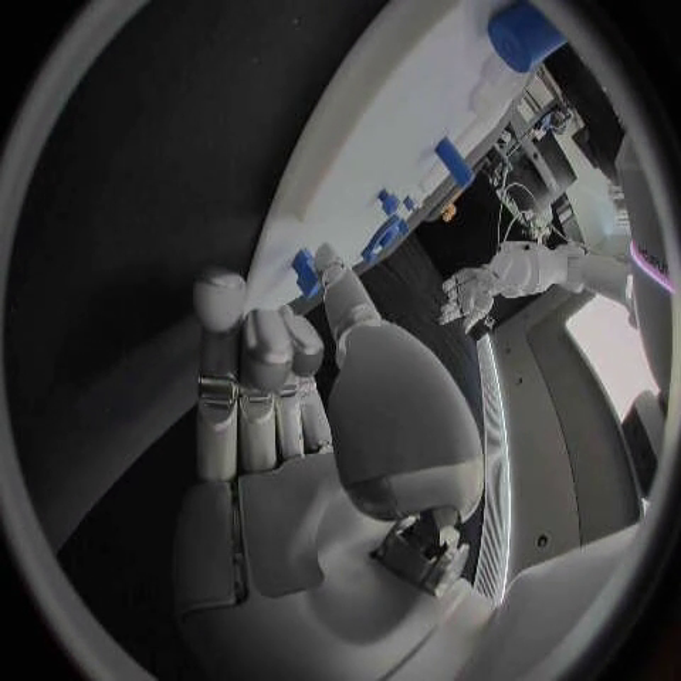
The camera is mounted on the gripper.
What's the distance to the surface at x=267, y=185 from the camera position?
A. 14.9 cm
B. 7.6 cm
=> B
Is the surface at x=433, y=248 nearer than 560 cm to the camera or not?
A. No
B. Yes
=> B
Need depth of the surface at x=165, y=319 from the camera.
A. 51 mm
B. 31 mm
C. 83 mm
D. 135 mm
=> C
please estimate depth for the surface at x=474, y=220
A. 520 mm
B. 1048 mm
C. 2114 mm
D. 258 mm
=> C
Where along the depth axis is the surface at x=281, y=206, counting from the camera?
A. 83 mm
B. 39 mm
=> A
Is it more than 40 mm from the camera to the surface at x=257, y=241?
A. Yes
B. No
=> A
